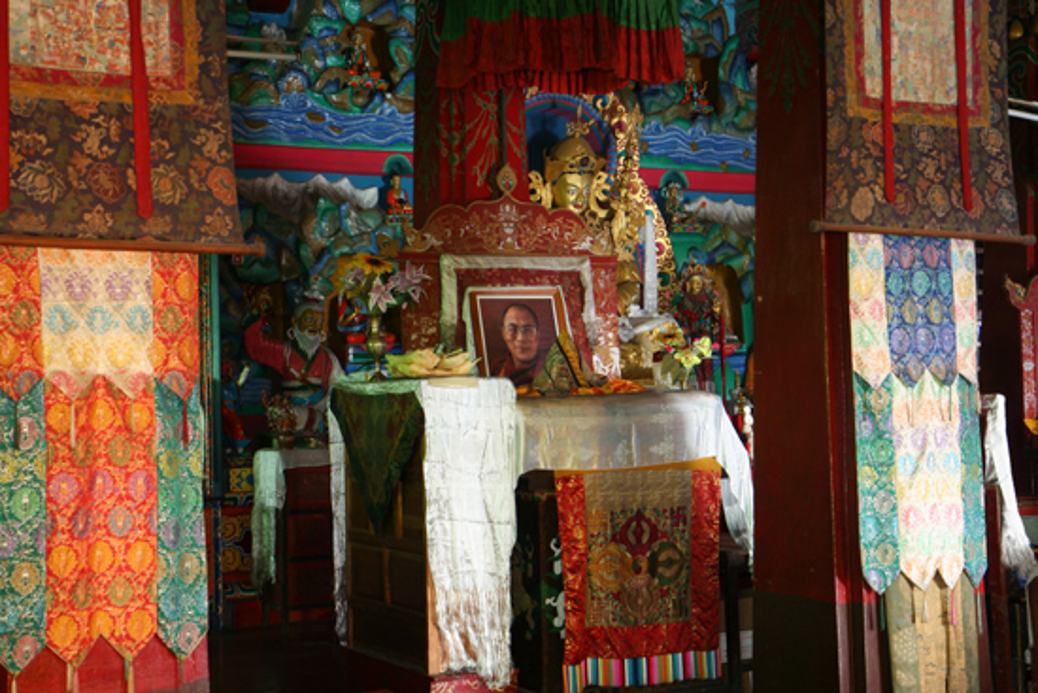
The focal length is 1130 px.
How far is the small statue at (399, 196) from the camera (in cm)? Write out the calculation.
Endpoints: (397, 174), (400, 217)
True size ≈ 37.4 cm
Size in the image = √((400 - 397)² + (217 - 174)²) = 43 px
Distance = focal length · true size / size in the image = 1130 · 37.4 / 43 = 982.8 cm
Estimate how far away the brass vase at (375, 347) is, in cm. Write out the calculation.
Endpoints: (373, 314), (378, 380)
True size ≈ 34.0 cm
Size in the image = √((378 - 373)² + (380 - 314)²) = 66 px
Distance = focal length · true size / size in the image = 1130 · 34.0 / 66 = 582.1 cm
